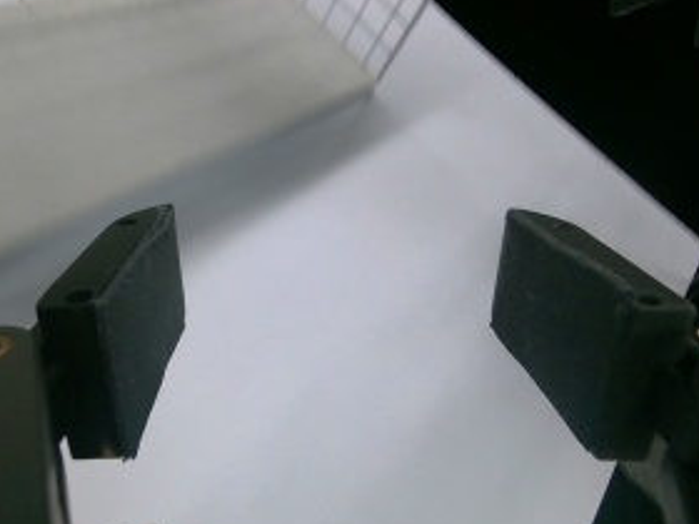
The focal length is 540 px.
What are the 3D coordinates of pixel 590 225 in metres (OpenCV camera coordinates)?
(0.211, -0.032, 0.495)

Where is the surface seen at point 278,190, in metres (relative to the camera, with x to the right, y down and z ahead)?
(-0.047, -0.046, 0.351)

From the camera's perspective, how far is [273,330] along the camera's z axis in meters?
0.293

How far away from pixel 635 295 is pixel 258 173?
29.8 centimetres

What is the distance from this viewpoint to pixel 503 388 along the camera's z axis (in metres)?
0.347

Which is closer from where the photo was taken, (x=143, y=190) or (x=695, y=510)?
(x=695, y=510)

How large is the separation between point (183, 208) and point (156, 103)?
0.073 metres

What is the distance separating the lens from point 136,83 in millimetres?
327

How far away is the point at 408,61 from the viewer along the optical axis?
51.7cm

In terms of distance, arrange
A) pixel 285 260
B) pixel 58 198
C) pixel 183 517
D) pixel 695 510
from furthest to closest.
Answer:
pixel 285 260 > pixel 58 198 > pixel 183 517 > pixel 695 510

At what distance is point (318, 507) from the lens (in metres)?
0.253

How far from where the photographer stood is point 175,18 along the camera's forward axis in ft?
1.238

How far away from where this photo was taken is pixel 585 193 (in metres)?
0.523

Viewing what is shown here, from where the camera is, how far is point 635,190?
56.9 centimetres

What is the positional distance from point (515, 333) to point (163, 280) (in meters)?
0.066

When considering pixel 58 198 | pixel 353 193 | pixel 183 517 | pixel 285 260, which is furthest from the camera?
pixel 353 193

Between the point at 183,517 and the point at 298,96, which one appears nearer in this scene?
the point at 183,517

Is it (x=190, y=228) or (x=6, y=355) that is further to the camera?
(x=190, y=228)

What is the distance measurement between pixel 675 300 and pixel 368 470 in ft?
0.733

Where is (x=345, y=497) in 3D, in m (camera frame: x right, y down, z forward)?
(-0.002, 0.114, 0.261)

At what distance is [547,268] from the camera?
3.74 inches

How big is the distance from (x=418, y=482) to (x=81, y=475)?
0.536 feet

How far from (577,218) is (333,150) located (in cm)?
23.7
